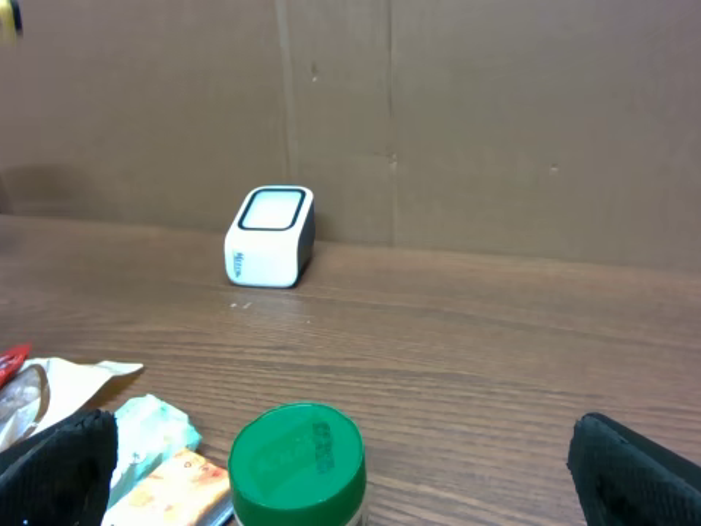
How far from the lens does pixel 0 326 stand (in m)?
0.507

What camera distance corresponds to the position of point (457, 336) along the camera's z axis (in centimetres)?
45.3

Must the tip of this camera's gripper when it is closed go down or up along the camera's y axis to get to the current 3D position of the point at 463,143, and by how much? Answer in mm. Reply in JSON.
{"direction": "up", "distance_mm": 179}

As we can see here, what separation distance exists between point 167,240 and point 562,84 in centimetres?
57.8

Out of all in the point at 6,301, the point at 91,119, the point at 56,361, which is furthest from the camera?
the point at 91,119

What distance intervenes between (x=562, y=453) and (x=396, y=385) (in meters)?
0.131

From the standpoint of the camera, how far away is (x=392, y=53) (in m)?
0.560

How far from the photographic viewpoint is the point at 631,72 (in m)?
0.488

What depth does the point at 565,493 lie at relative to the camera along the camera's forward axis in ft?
0.961

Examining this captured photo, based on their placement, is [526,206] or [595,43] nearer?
[595,43]

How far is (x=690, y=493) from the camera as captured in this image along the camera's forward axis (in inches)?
2.50

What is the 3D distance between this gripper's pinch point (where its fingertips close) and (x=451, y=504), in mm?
234

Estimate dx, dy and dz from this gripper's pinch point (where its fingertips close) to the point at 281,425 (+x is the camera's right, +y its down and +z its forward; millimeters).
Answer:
(-34, 49, 147)

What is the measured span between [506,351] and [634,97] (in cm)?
30.7

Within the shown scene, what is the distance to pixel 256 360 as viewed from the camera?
43.3cm

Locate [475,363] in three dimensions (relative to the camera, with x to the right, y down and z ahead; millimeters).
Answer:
(109, 87, 414)

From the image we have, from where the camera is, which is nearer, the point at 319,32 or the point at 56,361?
the point at 56,361

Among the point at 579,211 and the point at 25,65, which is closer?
the point at 579,211

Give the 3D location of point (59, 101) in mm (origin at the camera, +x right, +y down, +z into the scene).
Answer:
(-483, -267, 772)

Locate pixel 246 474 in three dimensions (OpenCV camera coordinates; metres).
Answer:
(-0.048, 0.097, 0.217)

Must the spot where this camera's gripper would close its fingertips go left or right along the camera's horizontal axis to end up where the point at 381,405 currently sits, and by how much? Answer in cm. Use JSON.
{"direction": "right", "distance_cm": 2.6}

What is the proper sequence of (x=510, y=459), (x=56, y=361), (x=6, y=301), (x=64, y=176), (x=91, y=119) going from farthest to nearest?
1. (x=64, y=176)
2. (x=91, y=119)
3. (x=6, y=301)
4. (x=56, y=361)
5. (x=510, y=459)

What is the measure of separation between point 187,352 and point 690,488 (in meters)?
0.437

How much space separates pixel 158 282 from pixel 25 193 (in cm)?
51.1

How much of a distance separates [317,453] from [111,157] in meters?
0.723

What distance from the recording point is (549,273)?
56.1 centimetres

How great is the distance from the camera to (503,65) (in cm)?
52.5
